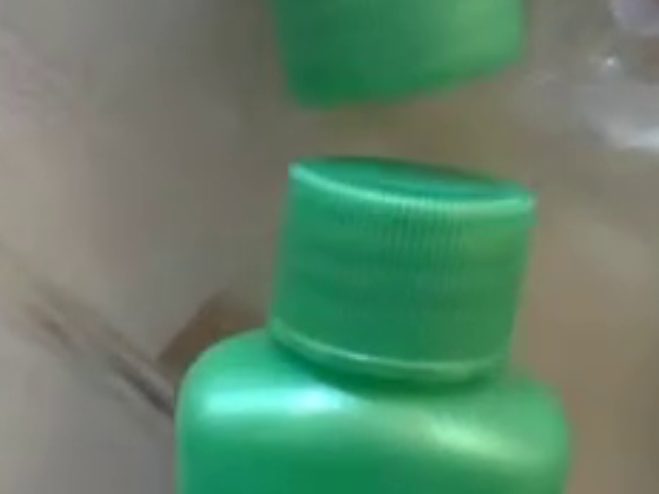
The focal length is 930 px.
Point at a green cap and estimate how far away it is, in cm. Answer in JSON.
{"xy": [403, 232], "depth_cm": 7.5}
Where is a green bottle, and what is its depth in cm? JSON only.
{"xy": [372, 446], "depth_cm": 7.7}
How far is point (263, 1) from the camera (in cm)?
9.7
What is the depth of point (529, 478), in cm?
8.1
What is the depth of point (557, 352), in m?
0.109
